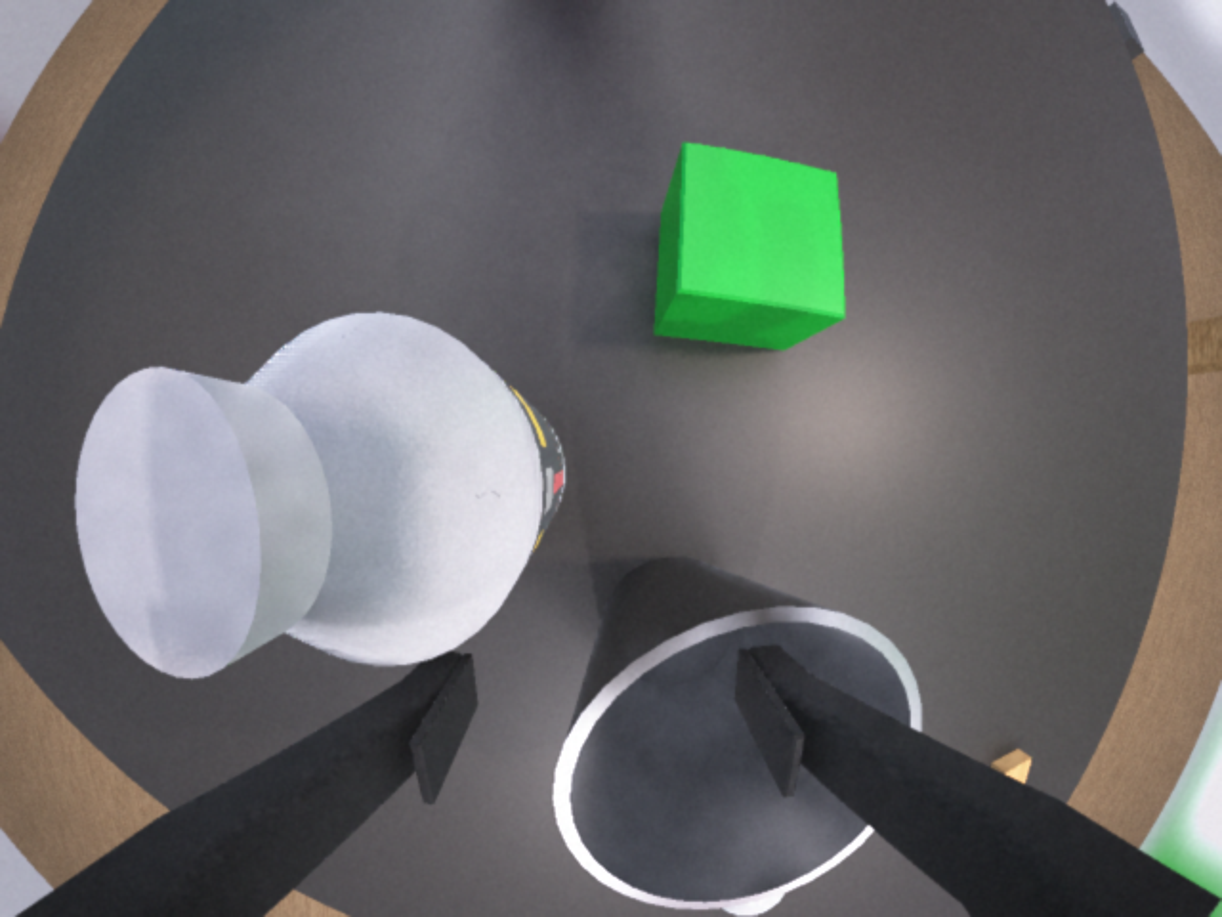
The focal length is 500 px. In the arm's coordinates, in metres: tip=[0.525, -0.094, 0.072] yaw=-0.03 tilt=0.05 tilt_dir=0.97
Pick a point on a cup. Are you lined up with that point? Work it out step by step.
Cup: pixel (690, 747)
Spot straight below the gripper: (604, 669)
Error right in the image ≈ 0.029 m
Error up in the image ≈ -0.049 m
Image right, in the arm's axes = (cos(yaw), sin(yaw)) = (cos(-0.03), sin(-0.03)) = (1.000, -0.030)
Image up, in the arm's axes = (-sin(yaw), cos(yaw)) = (0.030, 1.000)
Move = error right × image right + error up × image up = 0.029 × (1.000, -0.030) + (-0.049) × (0.030, 1.000) = (0.028, -0.050) m
New position = tip + move = (0.525, -0.094) + (0.028, -0.050) = (0.553, -0.144) m
Distance to move = √(0.028² + (-0.050)²) = 0.057 m
Lined up (within 0.02 m)? 0.057 ≥ 0.02, so no
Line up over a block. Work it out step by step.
Block: pixel (749, 251)
Spot straight below the gripper: (604, 669)
Error right in the image ≈ 0.048 m
Error up in the image ≈ 0.113 m
Image right, in the arm's axes = (cos(yaw), sin(yaw)) = (cos(-0.03), sin(-0.03)) = (1.000, -0.030)
Image up, in the arm's axes = (-sin(yaw), cos(yaw)) = (0.030, 1.000)
Move = error right × image right + error up × image up = 0.048 × (1.000, -0.030) + 0.113 × (0.030, 1.000) = (0.051, 0.112) m
New position = tip + move = (0.525, -0.094) + (0.051, 0.112) = (0.576, 0.018) m
Distance to move = √(0.051² + 0.112²) = 0.123 m
Lined up before the move (within 0.02 m)? 0.123 ≥ 0.02, so no
